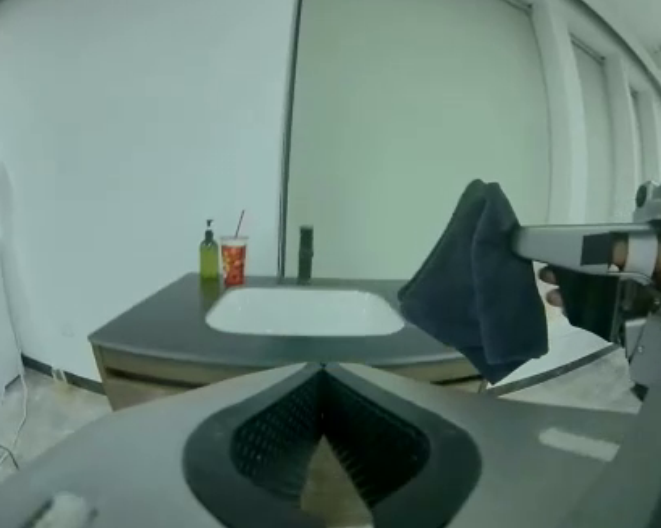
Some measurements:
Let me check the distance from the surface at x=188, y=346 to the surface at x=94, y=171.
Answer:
91.5 centimetres
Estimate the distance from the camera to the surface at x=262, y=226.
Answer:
83.4 centimetres
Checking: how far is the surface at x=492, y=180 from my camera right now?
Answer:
107.1 centimetres
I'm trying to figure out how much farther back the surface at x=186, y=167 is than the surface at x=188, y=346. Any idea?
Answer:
39.9 centimetres
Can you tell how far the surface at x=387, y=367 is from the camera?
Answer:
39.0 centimetres
